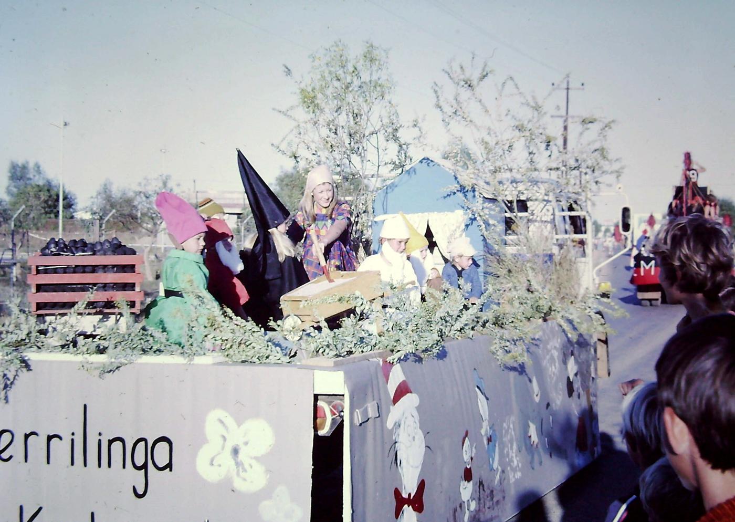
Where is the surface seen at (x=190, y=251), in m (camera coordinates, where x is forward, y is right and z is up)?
(4.36, -1.02, 0.06)

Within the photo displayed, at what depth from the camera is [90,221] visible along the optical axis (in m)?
25.8

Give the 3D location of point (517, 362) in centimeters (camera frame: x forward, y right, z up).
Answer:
(486, 96, -65)

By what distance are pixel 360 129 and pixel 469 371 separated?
9.18m

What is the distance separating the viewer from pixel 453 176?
15250 millimetres

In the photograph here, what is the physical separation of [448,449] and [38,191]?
105ft

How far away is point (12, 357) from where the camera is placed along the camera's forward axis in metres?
3.49

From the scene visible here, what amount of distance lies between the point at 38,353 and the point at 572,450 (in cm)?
417

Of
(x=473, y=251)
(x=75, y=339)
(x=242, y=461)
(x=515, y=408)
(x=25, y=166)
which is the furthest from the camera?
(x=25, y=166)

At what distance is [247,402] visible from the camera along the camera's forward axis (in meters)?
3.11

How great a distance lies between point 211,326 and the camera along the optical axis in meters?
3.39

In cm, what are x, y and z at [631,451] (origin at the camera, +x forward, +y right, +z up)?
(223, 78, -56)

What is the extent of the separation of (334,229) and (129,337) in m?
3.25

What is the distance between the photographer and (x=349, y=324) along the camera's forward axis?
351 centimetres

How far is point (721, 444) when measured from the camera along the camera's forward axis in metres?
1.40

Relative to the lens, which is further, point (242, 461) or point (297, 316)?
point (297, 316)

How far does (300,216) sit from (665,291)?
4.08 m

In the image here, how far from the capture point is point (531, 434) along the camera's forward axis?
5199 mm

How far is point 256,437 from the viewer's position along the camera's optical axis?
10.1ft

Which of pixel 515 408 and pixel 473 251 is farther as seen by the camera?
pixel 473 251

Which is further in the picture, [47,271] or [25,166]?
[25,166]

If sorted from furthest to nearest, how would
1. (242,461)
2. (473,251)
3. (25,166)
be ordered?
(25,166) → (473,251) → (242,461)

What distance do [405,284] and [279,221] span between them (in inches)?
123
